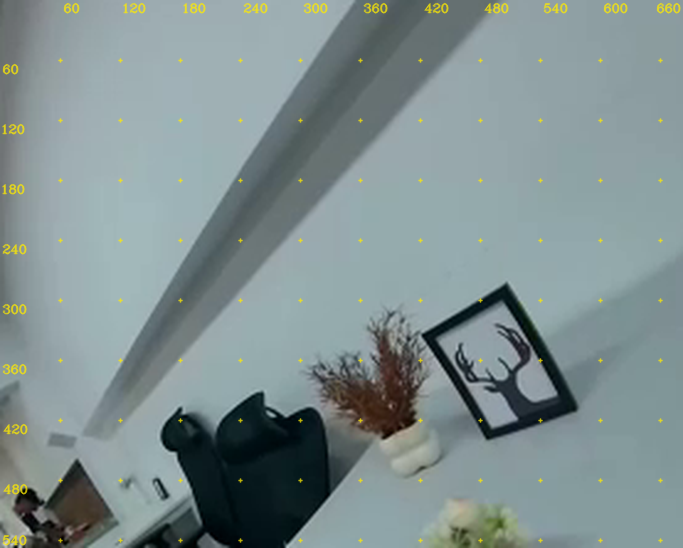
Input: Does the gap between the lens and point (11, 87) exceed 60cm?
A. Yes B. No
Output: A
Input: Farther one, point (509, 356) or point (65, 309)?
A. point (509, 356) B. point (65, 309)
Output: B
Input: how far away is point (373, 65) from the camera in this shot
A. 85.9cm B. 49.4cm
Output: A
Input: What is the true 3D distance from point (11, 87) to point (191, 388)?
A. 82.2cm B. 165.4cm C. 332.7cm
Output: B
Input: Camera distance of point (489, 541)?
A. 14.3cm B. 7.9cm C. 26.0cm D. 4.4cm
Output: C
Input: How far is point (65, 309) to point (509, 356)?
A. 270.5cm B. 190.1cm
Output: B
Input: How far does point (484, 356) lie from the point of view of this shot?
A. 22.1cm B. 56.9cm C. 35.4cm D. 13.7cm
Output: B
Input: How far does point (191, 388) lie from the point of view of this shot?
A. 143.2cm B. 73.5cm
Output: A
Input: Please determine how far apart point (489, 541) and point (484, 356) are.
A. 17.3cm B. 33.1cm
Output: B
